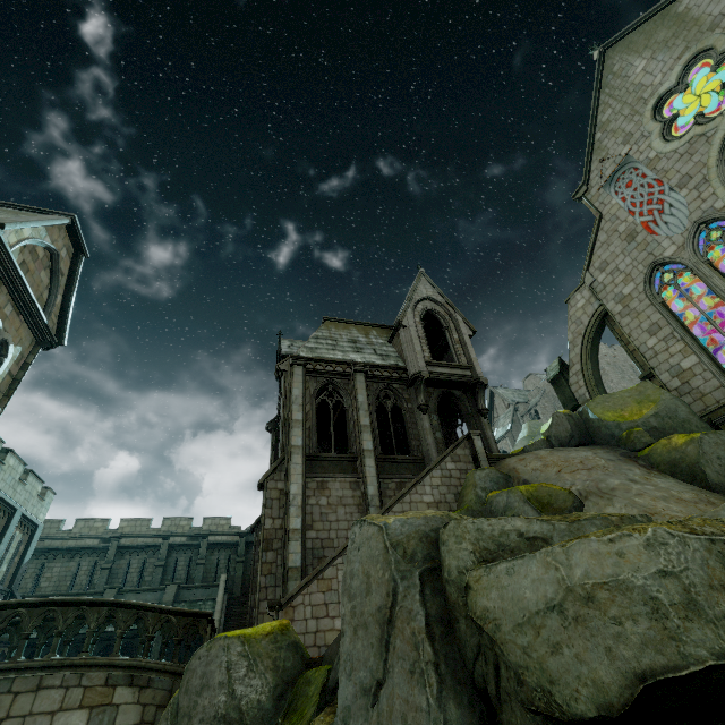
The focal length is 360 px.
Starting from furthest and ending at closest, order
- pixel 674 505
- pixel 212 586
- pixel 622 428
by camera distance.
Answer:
pixel 212 586 > pixel 622 428 > pixel 674 505

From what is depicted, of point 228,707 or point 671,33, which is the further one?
point 671,33

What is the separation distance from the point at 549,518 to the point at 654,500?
678cm

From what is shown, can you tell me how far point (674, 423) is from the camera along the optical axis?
13539mm

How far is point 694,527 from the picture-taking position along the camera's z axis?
319 centimetres

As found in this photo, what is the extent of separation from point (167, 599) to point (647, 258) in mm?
33370

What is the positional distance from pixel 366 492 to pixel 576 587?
42.4 ft

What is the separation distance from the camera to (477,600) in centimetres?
424

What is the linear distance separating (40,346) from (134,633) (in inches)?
693

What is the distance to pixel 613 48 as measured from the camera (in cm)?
2039

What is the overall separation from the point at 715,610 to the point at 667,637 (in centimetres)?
41

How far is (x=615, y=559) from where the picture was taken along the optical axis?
3.25m

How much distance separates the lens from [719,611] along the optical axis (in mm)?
2766

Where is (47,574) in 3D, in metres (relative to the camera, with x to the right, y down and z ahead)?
(-22.10, 14.88, 25.39)

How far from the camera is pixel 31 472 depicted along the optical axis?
21.5 meters

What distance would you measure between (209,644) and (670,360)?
19.7 m

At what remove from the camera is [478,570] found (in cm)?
441

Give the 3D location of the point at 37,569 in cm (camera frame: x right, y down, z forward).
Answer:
(-2276, 1450, 2542)

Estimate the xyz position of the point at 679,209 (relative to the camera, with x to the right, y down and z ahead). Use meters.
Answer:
(14.17, -6.87, 16.22)

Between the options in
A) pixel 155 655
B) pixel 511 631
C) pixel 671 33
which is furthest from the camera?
pixel 155 655

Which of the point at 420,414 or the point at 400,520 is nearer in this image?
the point at 400,520

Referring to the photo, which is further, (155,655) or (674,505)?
(155,655)

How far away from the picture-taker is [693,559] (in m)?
2.98
